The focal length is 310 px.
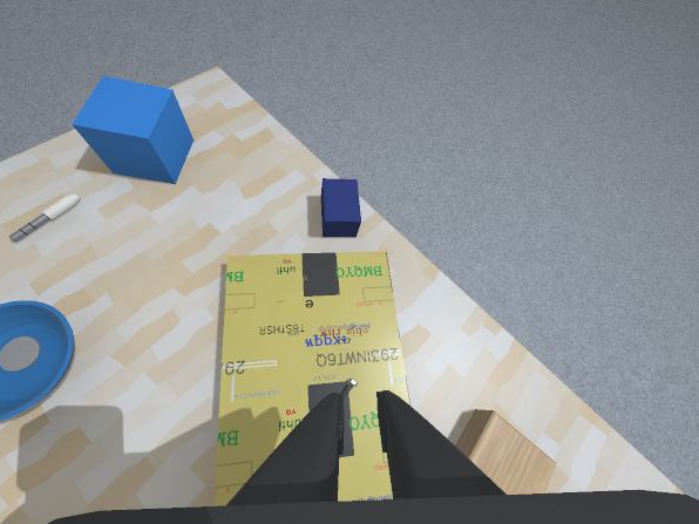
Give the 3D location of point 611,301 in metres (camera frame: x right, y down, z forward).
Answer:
(1.022, 0.156, 1.197)

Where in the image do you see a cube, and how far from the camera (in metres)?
[136, 129], 0.247 metres

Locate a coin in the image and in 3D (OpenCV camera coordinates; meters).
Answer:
(19, 354), at (-0.237, 0.066, 0.217)

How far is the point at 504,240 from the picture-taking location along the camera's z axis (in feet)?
4.073

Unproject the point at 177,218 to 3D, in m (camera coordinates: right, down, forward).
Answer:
(-0.159, -0.040, 0.283)

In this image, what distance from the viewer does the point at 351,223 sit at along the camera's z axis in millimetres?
276

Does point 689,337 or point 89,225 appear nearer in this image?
point 89,225

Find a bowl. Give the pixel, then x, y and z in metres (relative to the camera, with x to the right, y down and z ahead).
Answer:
[26, 383], at (-0.227, 0.086, 0.212)

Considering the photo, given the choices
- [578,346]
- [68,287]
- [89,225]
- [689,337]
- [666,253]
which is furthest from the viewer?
[666,253]

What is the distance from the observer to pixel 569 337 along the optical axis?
1.110 metres

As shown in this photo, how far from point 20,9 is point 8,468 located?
82.89 inches

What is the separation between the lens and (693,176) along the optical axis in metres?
1.572

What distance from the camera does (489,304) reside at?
1117mm

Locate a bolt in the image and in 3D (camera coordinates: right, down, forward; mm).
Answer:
[350,387], at (0, 93, 225)

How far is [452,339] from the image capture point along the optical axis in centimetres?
27.4

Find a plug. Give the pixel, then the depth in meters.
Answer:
(46,216), 0.259 meters

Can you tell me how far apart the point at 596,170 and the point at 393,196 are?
1046mm

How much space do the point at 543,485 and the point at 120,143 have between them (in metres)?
0.413

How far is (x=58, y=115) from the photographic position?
1.179m

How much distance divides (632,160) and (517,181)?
70.4cm

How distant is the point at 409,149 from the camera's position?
4.489 ft

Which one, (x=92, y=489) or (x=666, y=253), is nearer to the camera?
(x=92, y=489)

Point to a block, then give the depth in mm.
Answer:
[340,208], 277 mm
